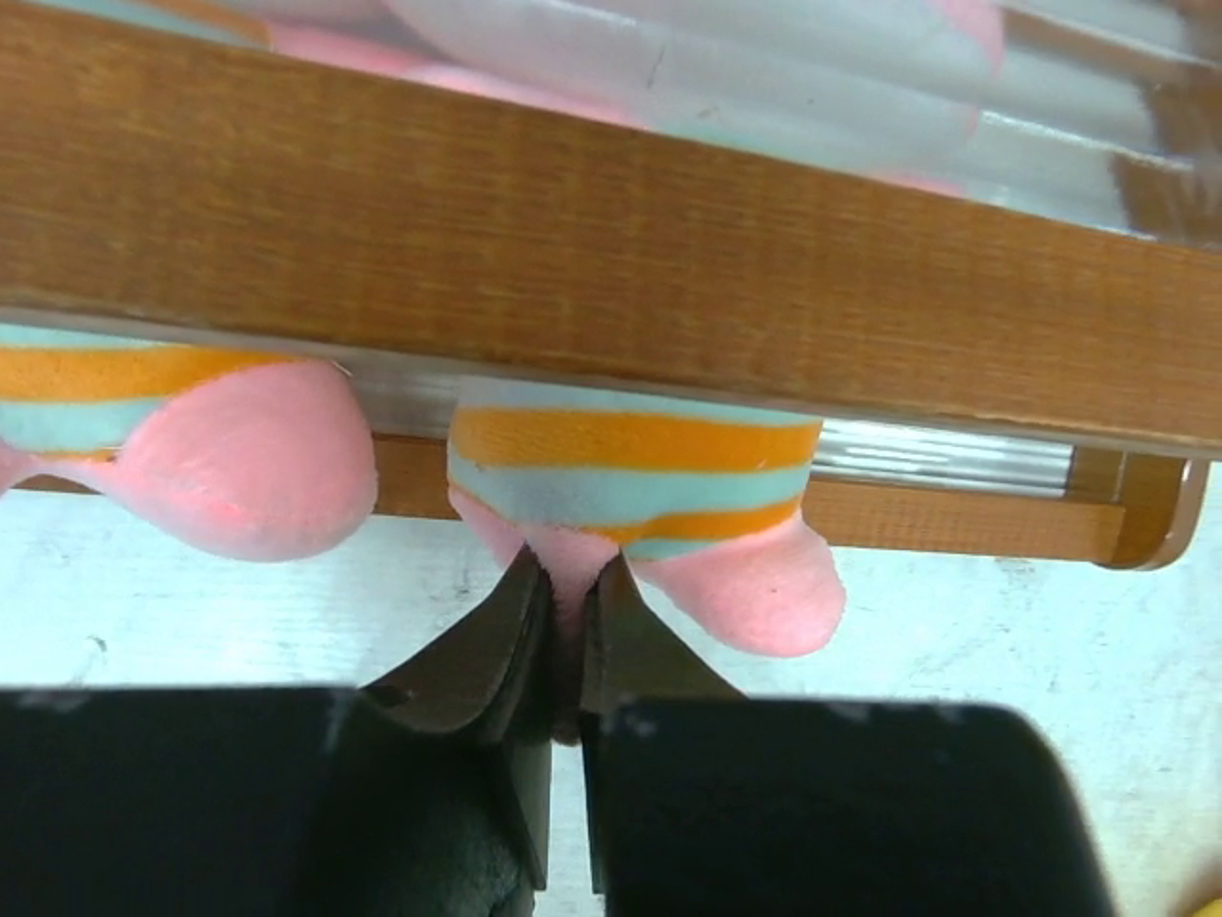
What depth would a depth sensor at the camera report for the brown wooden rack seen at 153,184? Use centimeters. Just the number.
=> 4.8
